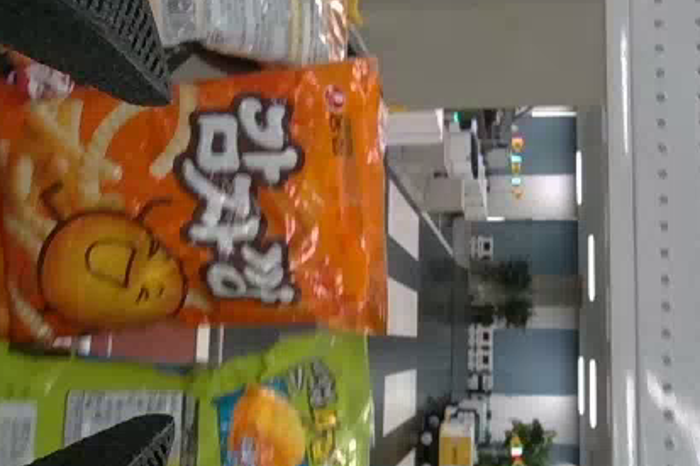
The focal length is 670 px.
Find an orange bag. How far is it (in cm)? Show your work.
Position in the image: (226, 205)
Edges: (176, 86), (182, 318)
Size in the image = sqrt((182 - 176)**2 + (318 - 86)**2) = 232 px
Real size ~ 13.1 cm
Distance from the camera = focal length * real size / size in the image = 670 * 13.1 / 232 = 37.8 cm
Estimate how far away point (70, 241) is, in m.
0.354
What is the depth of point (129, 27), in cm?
13.6
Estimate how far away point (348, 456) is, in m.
0.397
